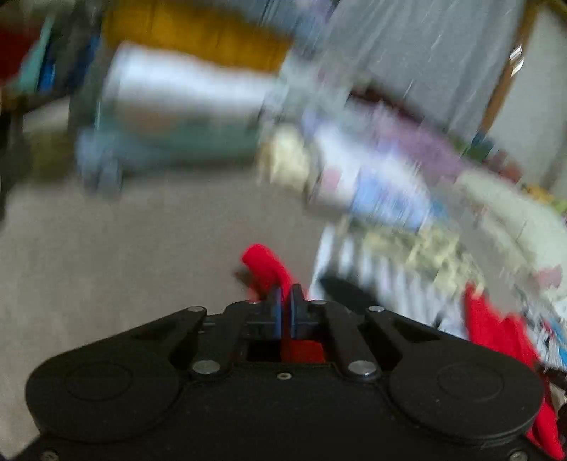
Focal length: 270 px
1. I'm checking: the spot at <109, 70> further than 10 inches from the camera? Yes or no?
No.
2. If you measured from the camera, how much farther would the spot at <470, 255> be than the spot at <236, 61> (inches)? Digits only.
10.1
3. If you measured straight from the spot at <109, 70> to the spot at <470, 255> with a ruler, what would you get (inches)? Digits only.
25.2
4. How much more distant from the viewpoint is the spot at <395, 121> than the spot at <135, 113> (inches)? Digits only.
38.9
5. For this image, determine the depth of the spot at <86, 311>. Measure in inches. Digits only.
4.5
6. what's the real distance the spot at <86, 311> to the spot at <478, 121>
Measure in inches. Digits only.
75.3
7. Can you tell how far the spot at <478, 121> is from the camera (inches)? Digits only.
49.3
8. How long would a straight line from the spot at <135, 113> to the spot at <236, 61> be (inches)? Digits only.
3.9
